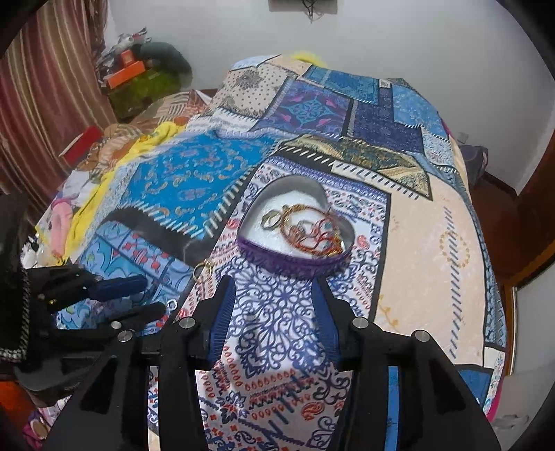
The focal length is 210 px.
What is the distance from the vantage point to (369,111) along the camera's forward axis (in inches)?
19.49

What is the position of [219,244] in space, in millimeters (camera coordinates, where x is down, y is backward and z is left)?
(15, -215, 53)

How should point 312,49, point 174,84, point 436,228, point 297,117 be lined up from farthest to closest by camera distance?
point 174,84 → point 312,49 → point 297,117 → point 436,228

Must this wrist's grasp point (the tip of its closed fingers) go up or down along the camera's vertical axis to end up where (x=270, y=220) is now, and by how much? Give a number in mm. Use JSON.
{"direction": "up", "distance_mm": 45}

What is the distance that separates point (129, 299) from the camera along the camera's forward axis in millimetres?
176

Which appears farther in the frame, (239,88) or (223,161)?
(239,88)

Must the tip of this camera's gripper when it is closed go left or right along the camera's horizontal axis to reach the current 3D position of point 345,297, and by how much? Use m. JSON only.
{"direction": "right", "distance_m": 0.063}

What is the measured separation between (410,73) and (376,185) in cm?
130.1

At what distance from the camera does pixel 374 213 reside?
226mm

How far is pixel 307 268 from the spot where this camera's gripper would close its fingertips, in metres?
0.05

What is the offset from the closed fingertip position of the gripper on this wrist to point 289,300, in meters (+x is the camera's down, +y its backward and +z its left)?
(0.023, -0.042, -0.014)

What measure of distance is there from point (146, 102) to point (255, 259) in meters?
1.37

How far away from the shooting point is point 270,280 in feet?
0.60

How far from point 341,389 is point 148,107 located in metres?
1.39

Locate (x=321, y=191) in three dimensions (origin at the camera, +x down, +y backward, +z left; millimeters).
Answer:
(-38, -207, -50)

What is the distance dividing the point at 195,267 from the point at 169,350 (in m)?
0.15

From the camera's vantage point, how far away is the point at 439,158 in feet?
1.26

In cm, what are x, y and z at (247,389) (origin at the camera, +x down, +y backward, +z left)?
(11.6, -12.4, 1.7)

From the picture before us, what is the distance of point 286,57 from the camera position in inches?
23.85

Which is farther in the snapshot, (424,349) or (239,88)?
(239,88)

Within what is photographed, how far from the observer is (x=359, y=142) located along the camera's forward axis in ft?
1.28

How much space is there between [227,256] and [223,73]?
1625mm

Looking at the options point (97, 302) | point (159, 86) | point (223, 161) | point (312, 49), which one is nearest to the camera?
point (97, 302)

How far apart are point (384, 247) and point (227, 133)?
1.297 ft

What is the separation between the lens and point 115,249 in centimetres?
19.5

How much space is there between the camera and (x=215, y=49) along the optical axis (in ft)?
3.58

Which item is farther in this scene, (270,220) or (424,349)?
(270,220)
